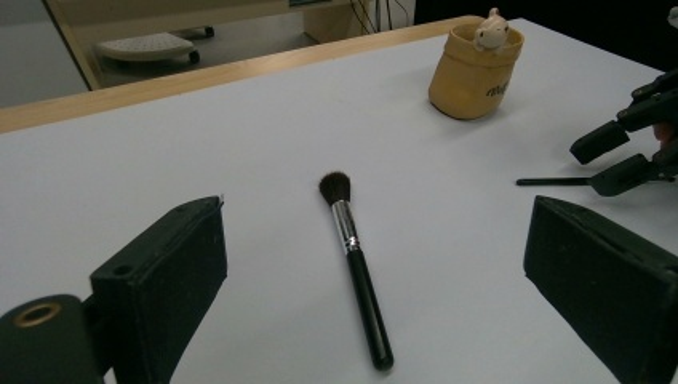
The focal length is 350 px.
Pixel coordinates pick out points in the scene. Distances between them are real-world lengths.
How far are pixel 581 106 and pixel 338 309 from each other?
38.4 centimetres

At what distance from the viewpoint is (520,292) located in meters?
0.23

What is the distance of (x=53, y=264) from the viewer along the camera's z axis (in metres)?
0.23

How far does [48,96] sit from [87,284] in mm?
1304

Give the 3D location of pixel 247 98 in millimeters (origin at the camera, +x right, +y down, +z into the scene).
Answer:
(-103, -105, 387)

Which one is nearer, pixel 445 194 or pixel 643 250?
pixel 643 250

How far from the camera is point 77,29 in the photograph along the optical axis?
113.0 centimetres

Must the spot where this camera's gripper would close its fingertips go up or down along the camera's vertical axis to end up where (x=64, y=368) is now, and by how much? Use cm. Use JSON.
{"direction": "down", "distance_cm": 1.6}

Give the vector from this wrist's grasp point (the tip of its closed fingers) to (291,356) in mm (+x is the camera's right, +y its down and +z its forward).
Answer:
(-36, 83, 77)

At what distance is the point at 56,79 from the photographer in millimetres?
1149

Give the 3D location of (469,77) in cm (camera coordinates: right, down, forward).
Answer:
(12.8, -11.3, 34.1)

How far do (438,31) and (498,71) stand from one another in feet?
1.06

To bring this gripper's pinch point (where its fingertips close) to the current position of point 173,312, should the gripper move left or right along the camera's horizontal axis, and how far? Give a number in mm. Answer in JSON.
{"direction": "left", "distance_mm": 43}

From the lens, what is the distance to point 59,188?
0.28m

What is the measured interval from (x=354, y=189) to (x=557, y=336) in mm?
169

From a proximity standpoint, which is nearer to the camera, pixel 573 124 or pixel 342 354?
pixel 342 354

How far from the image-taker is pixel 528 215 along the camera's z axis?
275 mm

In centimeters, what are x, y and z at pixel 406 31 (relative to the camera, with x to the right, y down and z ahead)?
(11.9, -28.4, 61.0)

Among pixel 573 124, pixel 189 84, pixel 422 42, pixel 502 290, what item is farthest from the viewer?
pixel 422 42

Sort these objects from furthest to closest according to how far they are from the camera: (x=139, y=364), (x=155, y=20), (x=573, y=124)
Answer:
(x=155, y=20) → (x=573, y=124) → (x=139, y=364)

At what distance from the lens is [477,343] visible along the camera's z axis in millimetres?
200

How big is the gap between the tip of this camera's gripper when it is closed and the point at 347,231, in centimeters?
13.1

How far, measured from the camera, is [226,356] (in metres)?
0.19

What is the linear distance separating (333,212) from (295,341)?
9.8cm

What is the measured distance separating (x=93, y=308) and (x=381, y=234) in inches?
8.24

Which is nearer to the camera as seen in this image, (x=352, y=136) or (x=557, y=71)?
(x=352, y=136)

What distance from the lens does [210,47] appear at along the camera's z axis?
6.217ft
